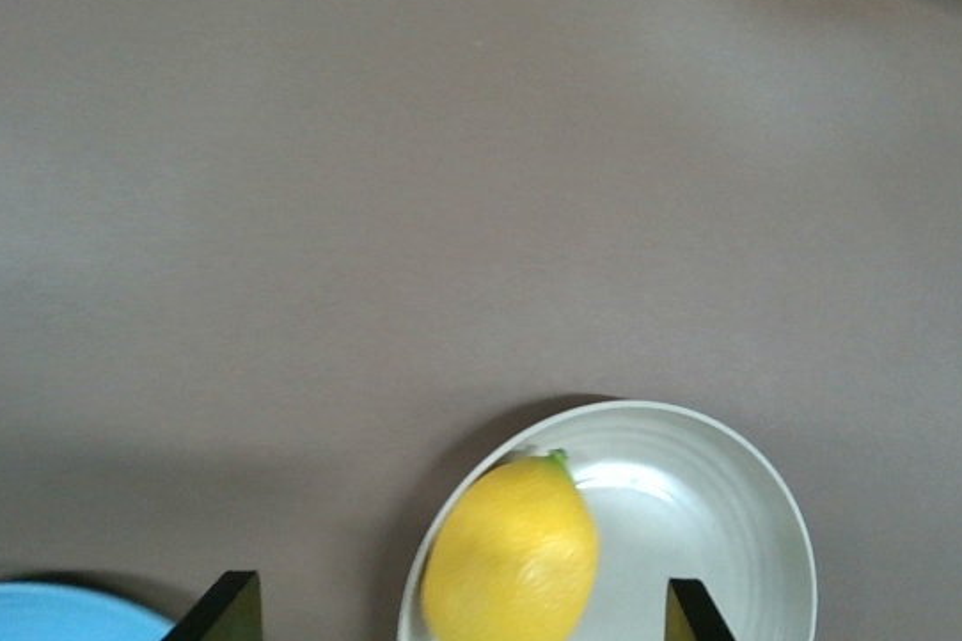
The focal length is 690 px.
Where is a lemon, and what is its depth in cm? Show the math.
Location: (512, 565)
Endpoints: (421, 610), (595, 529)
Size in pixels = sqrt((595 - 421)**2 + (610 - 529)**2) = 192 px
Physical size ~ 7.3 cm
Depth = focal length * physical size / size in pixels = 690 * 7.3 / 192 = 26.2 cm
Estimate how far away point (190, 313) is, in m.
0.275
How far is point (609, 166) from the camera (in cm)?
31.8
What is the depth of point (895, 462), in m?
0.361
